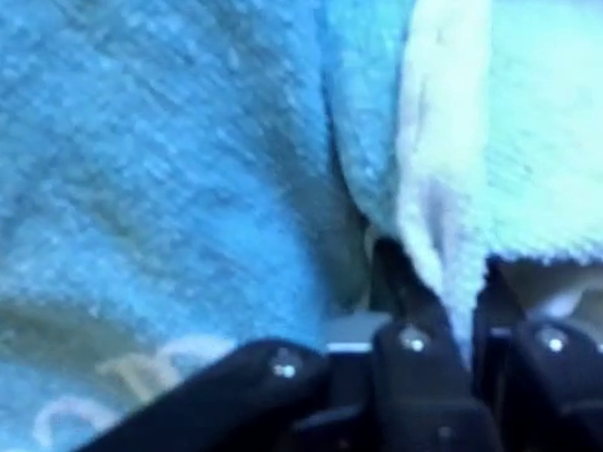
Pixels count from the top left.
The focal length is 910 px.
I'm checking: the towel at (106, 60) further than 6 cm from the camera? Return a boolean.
true
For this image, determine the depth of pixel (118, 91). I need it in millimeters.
137 mm
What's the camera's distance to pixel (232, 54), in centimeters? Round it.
14 cm
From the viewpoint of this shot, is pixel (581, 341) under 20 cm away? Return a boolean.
true
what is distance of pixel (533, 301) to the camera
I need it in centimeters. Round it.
15 cm
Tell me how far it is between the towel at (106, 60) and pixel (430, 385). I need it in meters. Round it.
0.07 m
